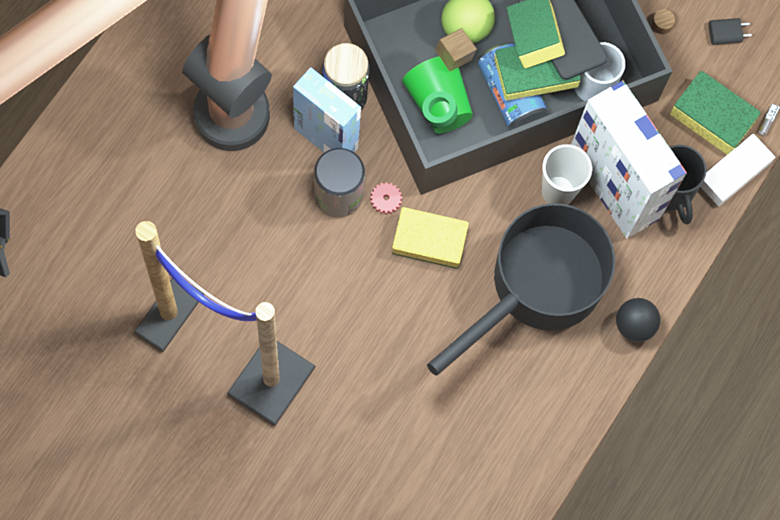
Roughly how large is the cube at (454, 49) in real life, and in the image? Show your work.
Physical size ~ 5.0 cm
Endpoints: (441, 58), (470, 39)
Size in pixels = sqrt((470 - 441)**2 + (58 - 39)**2) = 35 px
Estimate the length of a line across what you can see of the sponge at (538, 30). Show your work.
Physical size ~ 6.5 cm
Endpoints: (514, 37), (556, 26)
Size in pixels = sqrt((556 - 514)**2 + (37 - 26)**2) = 43 px
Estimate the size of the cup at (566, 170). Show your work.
Physical size ~ 9.0 cm
Endpoints: (565, 204), (568, 145)
Size in pixels = sqrt((568 - 565)**2 + (204 - 145)**2) = 59 px
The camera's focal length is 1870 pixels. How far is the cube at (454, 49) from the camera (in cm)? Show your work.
Distance from the camera = focal length * physical size / size in pixels = 1870 * 5.0 / 35 = 267.1 cm
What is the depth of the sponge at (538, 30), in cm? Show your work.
Distance from the camera = focal length * physical size / size in pixels = 1870 * 6.5 / 43 = 282.7 cm
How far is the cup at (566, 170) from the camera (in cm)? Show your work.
Distance from the camera = focal length * physical size / size in pixels = 1870 * 9.0 / 59 = 285.3 cm
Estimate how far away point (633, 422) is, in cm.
361.6
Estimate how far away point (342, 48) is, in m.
2.747
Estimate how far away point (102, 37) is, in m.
2.885
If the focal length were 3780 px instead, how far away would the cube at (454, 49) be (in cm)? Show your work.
Distance from the camera = focal length * physical size / size in pixels = 3780 * 5.0 / 35 = 540.0 cm
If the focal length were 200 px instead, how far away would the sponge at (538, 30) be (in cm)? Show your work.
Distance from the camera = focal length * physical size / size in pixels = 200 * 6.5 / 43 = 30.2 cm
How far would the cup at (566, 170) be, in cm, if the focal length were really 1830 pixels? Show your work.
Distance from the camera = focal length * physical size / size in pixels = 1830 * 9.0 / 59 = 279.2 cm
